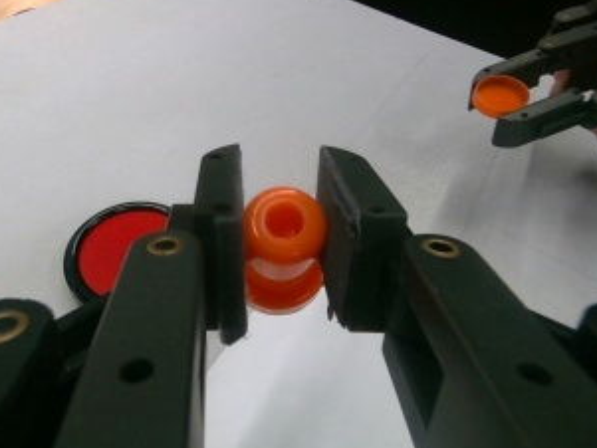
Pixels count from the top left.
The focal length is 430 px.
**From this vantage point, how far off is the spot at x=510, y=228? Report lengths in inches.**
roughly 11.4 inches

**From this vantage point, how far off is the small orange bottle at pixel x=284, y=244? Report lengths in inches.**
roughly 3.8 inches

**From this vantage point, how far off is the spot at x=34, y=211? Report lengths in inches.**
roughly 8.5 inches

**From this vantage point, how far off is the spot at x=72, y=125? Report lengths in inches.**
roughly 10.4 inches

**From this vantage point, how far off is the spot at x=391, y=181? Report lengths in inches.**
roughly 11.6 inches

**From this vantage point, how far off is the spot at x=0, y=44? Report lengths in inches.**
roughly 12.0 inches

